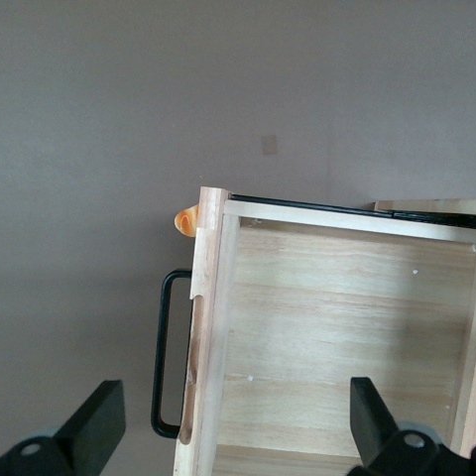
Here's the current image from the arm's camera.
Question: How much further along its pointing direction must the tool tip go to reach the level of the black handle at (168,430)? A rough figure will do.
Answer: Looks like 19cm.

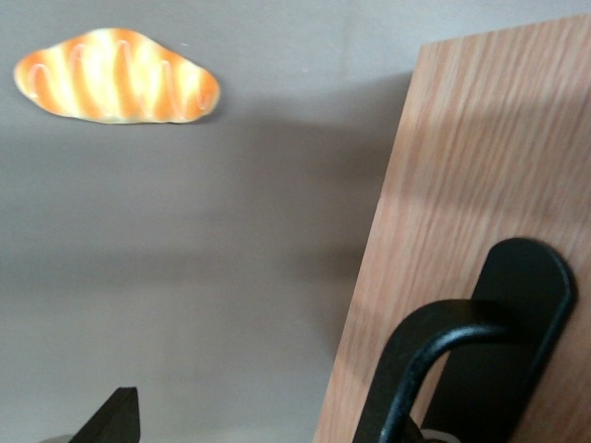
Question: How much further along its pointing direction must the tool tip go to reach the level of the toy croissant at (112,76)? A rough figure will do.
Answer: Looks like 13cm.

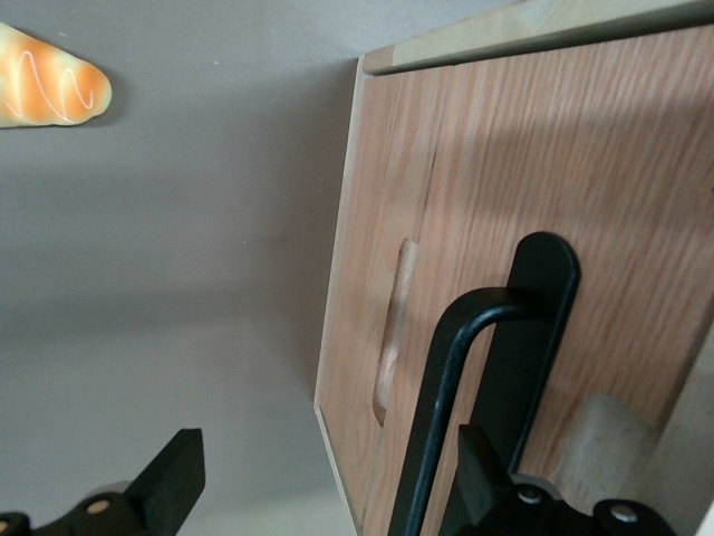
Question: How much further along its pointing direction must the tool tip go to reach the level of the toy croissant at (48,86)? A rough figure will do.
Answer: Looks like 14cm.

